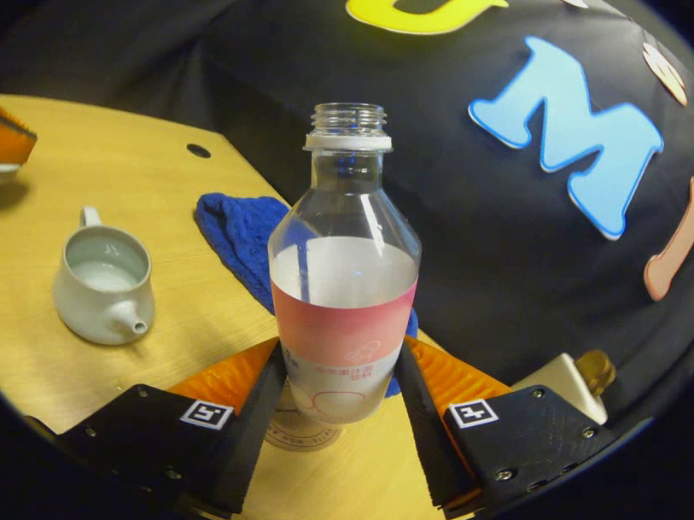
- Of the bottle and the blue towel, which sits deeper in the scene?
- Depth comparison of the bottle and the blue towel: the farther is the blue towel.
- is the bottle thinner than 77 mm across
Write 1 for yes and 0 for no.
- 1
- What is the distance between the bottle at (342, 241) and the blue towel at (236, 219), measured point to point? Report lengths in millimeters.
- Between the bottle at (342, 241) and the blue towel at (236, 219), the distance is 277 mm.
